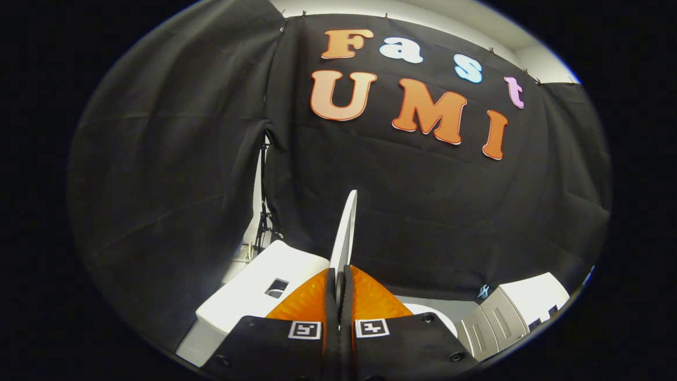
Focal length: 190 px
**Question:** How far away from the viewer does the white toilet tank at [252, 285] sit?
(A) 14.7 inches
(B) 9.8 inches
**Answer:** (A)

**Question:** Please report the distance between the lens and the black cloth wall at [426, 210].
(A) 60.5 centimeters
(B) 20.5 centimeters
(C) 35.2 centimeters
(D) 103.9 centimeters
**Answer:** (D)

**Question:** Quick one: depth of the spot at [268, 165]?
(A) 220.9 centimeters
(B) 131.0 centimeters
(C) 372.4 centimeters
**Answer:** (B)

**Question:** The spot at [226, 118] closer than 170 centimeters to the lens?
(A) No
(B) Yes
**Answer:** (B)

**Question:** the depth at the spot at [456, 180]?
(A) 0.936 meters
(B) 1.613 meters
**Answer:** (A)

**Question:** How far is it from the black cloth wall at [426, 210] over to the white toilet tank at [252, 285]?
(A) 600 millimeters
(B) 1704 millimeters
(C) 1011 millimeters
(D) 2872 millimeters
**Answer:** (C)

